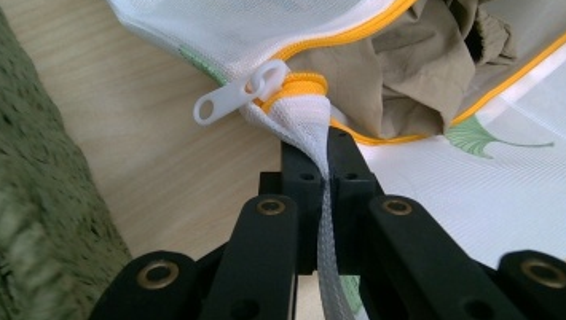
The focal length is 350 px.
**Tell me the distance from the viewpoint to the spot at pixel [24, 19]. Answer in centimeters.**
Depth: 17.8 cm.

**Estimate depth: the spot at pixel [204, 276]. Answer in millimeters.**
Its depth is about 67 mm.

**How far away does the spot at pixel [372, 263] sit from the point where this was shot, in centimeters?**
The spot at pixel [372, 263] sits about 7.6 cm away.

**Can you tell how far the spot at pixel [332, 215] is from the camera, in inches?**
I'd estimate 3.4 in.

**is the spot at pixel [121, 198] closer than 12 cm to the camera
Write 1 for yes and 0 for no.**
0

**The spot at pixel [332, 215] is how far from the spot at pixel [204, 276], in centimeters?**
Approximately 3.5 cm.

